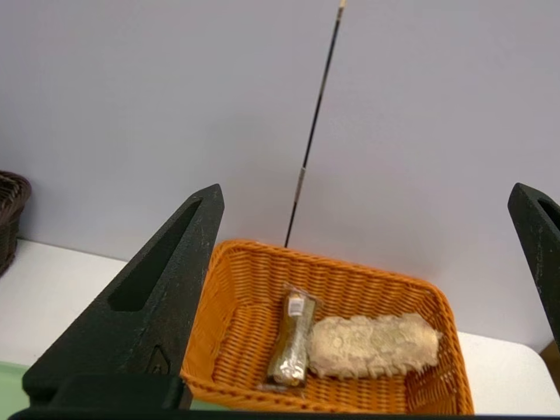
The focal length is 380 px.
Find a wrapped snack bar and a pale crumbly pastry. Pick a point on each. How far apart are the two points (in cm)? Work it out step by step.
Wrapped snack bar: at (293, 338), depth ≈ 41.5 cm
Pale crumbly pastry: at (373, 344), depth ≈ 42.2 cm
Difference across the image ≈ 8.8 cm
Depth difference = 42.2 - 41.5 = 0.7 cm
Total distance = sqrt(difference across the image^2 + depth difference^2) = sqrt(8.8^2 + 0.7^2) = 8.8 cm
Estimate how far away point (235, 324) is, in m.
0.459
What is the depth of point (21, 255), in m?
0.483
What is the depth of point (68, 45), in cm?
34.8
